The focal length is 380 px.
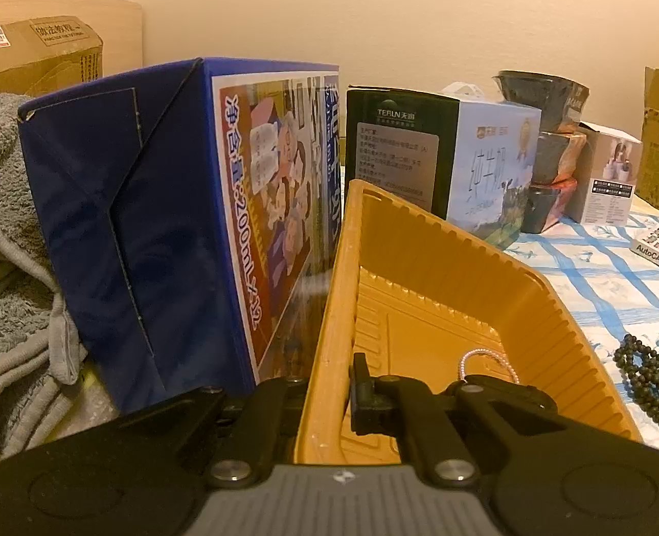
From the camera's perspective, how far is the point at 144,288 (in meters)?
0.130

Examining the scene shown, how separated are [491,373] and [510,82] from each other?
1.420 feet

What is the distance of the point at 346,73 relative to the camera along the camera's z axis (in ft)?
3.460

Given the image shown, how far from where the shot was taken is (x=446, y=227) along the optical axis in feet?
1.005

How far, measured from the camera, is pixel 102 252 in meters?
0.125

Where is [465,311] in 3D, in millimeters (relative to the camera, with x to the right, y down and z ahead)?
(123, 40, 329)

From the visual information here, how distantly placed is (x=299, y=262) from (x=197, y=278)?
0.313ft

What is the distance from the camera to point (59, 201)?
0.381ft

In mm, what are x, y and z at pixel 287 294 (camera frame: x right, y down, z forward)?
(-21, 13, 190)

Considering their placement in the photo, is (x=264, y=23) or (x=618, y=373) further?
(x=264, y=23)

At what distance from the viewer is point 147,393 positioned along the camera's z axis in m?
0.163

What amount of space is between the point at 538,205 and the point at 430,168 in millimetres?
309

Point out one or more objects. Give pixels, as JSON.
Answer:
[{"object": "tray wall", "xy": [333, 302]}]

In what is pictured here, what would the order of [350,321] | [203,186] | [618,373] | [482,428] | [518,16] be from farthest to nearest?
[518,16]
[618,373]
[350,321]
[203,186]
[482,428]

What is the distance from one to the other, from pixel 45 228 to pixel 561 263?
0.543m

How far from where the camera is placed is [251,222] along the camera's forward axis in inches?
5.35

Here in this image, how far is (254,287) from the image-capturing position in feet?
0.469

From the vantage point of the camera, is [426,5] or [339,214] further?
[426,5]
